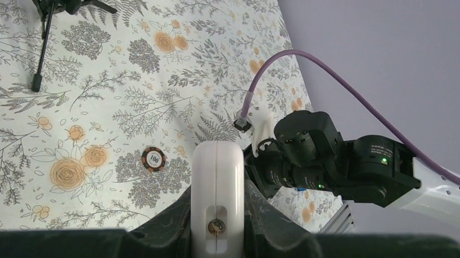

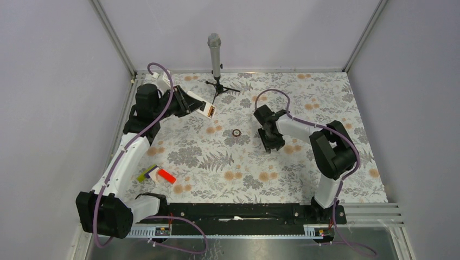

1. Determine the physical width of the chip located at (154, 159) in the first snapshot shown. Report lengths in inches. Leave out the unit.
1.5
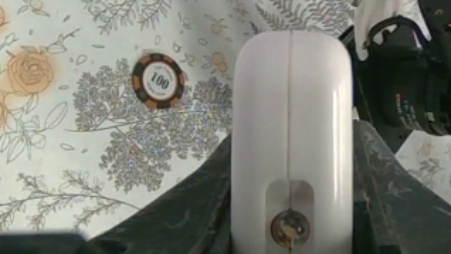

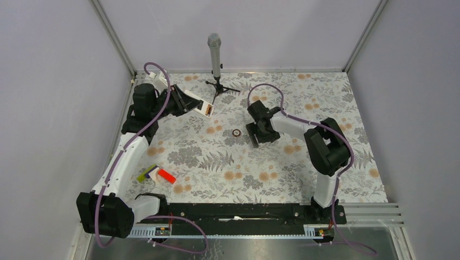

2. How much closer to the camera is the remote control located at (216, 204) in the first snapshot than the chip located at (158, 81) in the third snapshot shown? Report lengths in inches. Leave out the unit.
13.7
